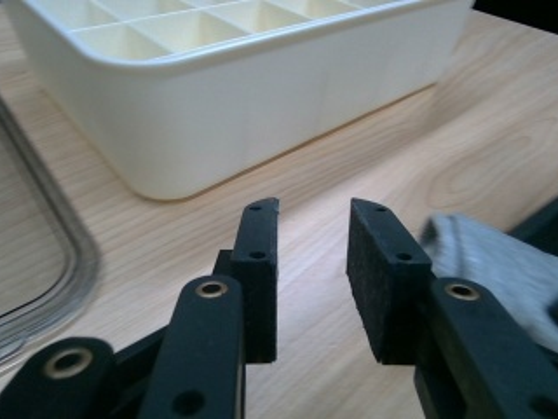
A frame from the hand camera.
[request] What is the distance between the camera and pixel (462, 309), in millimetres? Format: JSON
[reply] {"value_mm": 65}
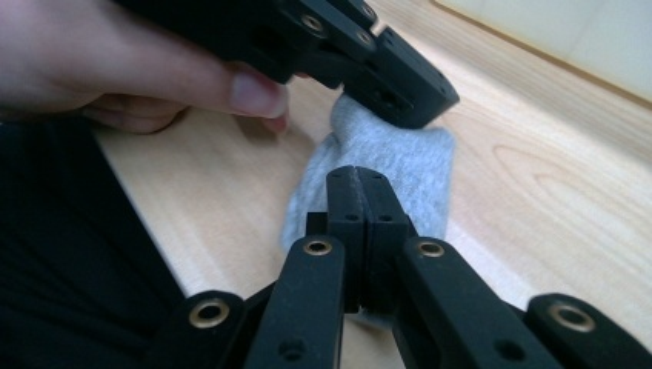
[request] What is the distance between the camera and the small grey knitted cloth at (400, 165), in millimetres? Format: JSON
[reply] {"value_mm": 101}
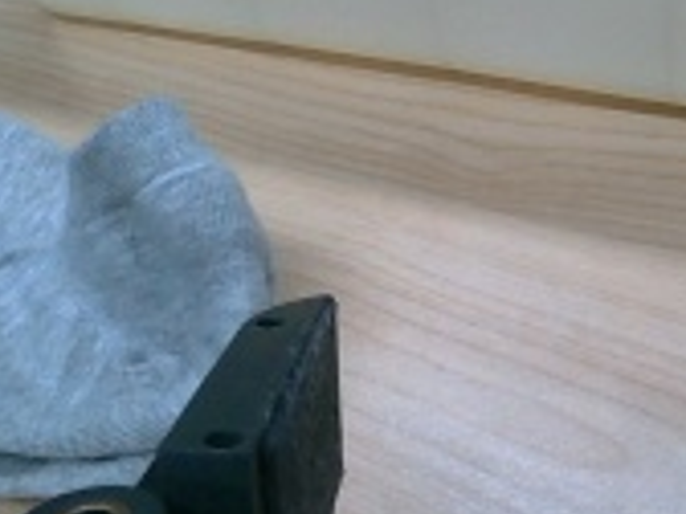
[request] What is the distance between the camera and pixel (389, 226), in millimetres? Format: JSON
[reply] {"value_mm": 191}
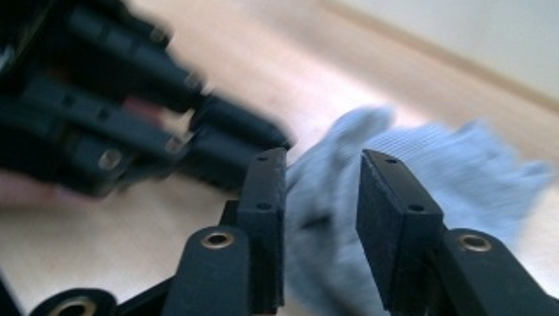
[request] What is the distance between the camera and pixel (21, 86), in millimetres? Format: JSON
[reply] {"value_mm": 113}
